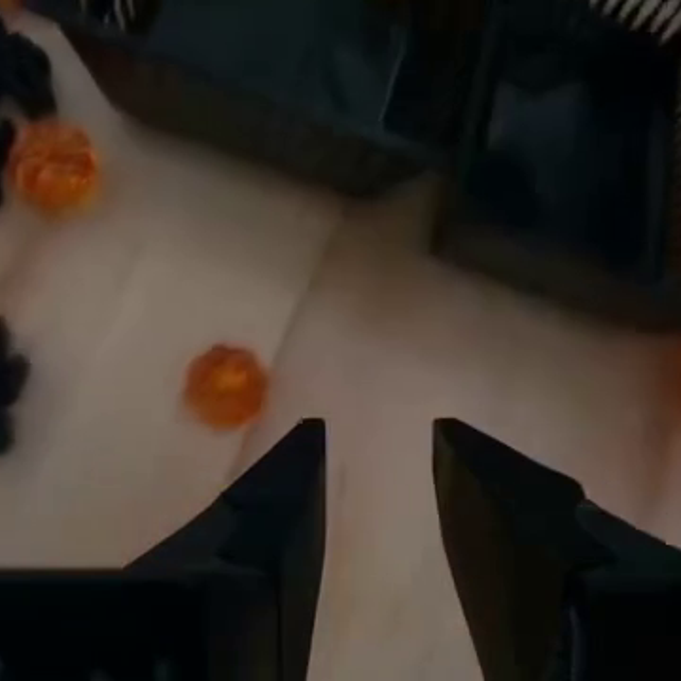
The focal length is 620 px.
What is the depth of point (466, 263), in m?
0.199
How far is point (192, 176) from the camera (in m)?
0.191
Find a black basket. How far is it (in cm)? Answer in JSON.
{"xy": [628, 201], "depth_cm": 23.3}
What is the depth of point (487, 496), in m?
0.080
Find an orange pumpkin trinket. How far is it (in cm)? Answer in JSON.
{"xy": [226, 377], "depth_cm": 17.1}
